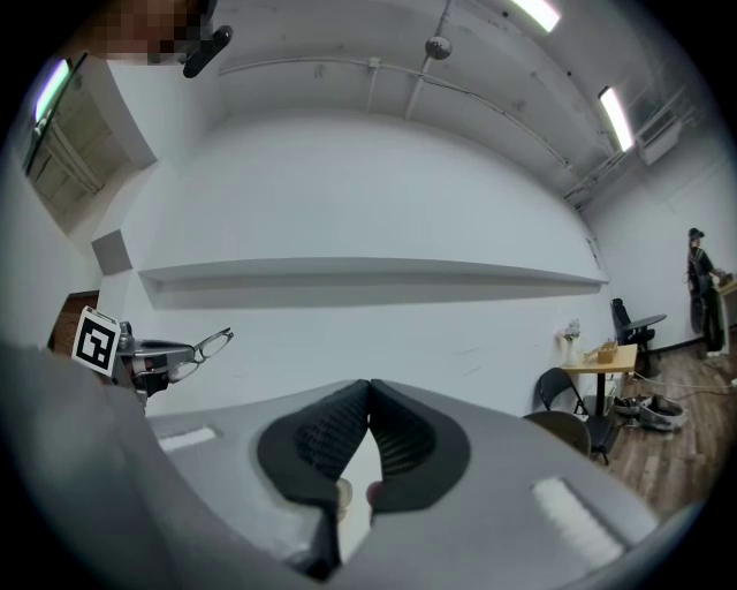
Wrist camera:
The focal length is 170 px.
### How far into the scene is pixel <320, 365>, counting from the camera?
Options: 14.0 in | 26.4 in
26.4 in

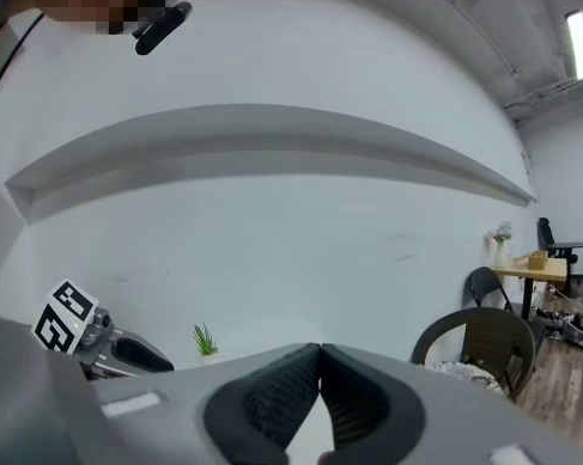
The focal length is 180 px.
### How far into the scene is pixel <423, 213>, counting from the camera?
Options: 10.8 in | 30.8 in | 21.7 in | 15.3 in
30.8 in

